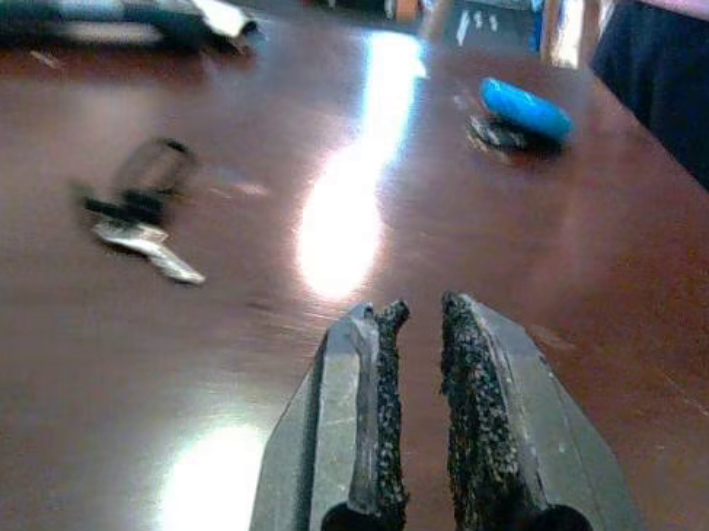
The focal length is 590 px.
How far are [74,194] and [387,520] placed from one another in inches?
11.29

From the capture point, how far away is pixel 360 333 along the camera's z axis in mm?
96

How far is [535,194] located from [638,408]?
0.190 metres

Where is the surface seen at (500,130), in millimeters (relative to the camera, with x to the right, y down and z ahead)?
(118, -110, 471)

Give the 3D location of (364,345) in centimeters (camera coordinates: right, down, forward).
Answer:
(0.2, 1.3, 9.4)

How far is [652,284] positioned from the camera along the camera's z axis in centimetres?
31.0

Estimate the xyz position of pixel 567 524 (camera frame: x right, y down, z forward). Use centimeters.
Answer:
(2.5, 3.0, 6.9)

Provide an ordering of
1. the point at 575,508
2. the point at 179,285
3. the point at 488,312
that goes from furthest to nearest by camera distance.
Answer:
the point at 179,285 > the point at 488,312 > the point at 575,508

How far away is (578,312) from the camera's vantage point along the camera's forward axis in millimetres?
280

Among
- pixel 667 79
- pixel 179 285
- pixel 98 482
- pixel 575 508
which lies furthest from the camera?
pixel 667 79

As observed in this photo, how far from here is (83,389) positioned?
0.202m

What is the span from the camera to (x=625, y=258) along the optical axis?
0.331m

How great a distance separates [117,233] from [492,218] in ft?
0.685

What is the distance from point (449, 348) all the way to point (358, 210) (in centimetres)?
24.5

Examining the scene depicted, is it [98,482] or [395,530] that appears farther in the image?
[98,482]

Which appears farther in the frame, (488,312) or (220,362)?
(220,362)

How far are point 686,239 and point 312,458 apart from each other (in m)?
0.359

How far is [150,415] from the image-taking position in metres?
0.196

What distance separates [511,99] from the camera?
46.1 cm

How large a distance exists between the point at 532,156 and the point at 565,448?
1.333 ft

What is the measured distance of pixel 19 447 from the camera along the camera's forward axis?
7.09 inches

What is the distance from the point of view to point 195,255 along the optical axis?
27.6 cm
